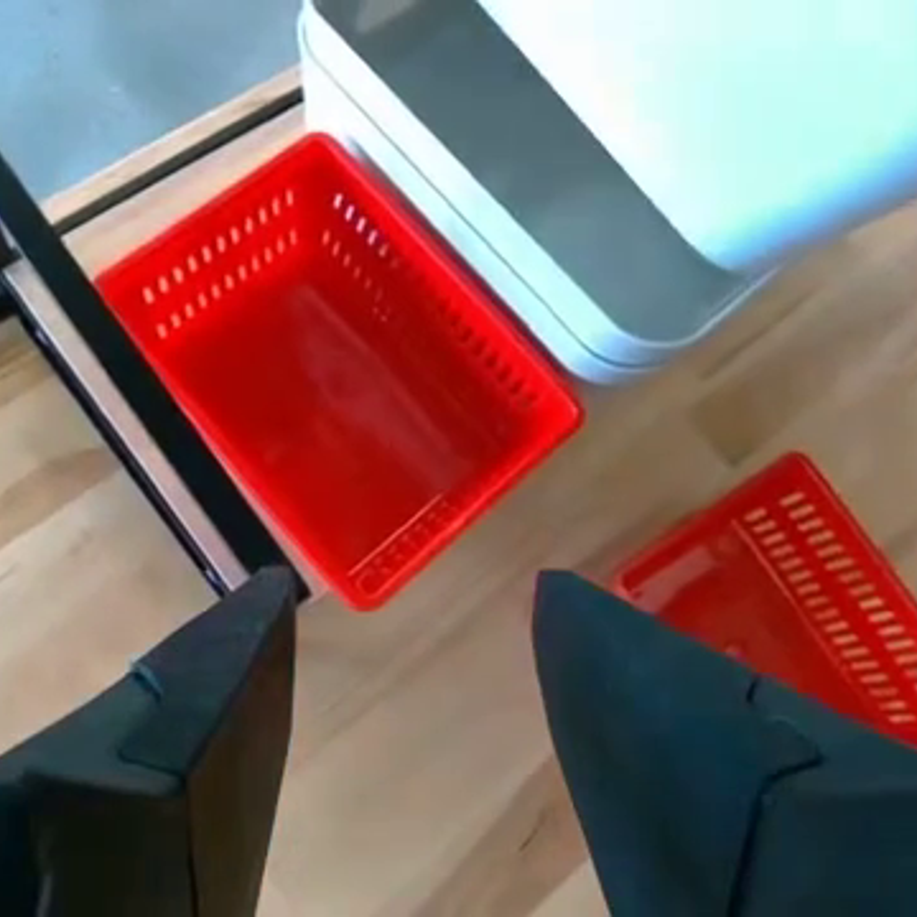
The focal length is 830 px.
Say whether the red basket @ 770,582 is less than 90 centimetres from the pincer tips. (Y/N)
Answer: Y
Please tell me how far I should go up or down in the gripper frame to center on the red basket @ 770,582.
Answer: down by 13.4 centimetres
